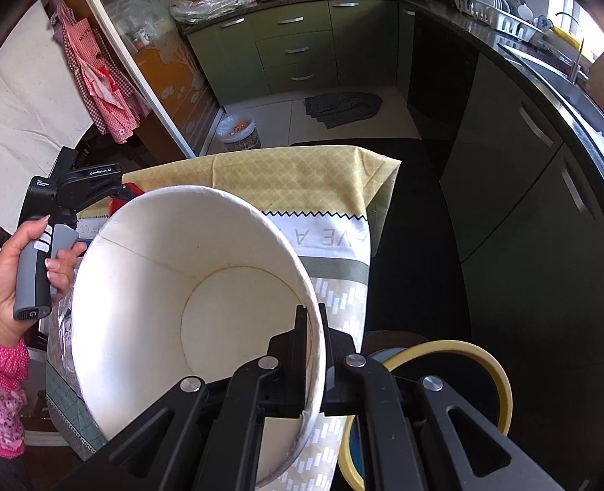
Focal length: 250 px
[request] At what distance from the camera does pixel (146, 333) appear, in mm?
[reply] 158 millimeters
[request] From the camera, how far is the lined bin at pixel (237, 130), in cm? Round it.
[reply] 129 centimeters
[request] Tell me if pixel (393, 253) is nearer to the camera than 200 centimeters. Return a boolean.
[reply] true
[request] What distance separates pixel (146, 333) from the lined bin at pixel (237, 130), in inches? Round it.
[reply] 54 inches
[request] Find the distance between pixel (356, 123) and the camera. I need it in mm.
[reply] 1349 millimeters
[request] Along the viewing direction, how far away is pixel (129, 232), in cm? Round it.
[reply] 14 centimeters
